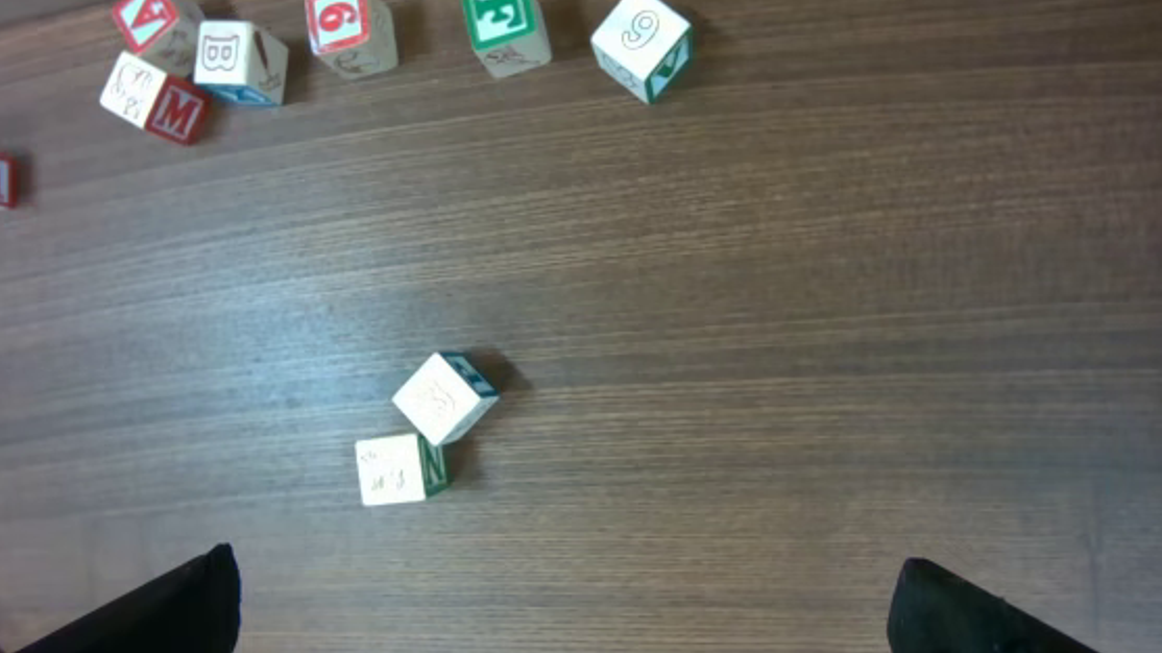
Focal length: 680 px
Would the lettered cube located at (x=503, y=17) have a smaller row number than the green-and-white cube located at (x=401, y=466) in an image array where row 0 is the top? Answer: yes
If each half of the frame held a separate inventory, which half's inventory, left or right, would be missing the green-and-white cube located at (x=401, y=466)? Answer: right
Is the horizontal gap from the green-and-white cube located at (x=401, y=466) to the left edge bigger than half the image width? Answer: no
